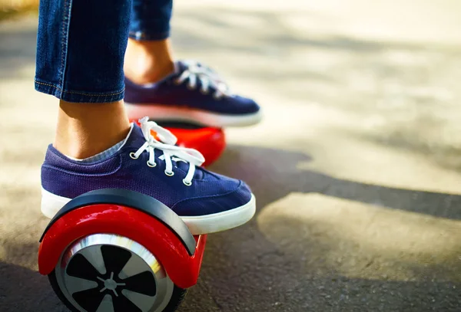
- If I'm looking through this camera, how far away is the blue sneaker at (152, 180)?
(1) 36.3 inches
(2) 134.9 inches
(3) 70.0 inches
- 1
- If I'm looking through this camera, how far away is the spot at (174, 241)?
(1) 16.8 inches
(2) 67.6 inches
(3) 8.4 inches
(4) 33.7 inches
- 4
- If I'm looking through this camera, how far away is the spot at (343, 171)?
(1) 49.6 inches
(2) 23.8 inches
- 1
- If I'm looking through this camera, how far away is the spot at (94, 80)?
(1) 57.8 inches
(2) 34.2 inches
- 2
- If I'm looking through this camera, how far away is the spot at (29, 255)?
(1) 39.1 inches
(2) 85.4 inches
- 1
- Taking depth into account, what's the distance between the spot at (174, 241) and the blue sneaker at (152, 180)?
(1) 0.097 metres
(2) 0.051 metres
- 1
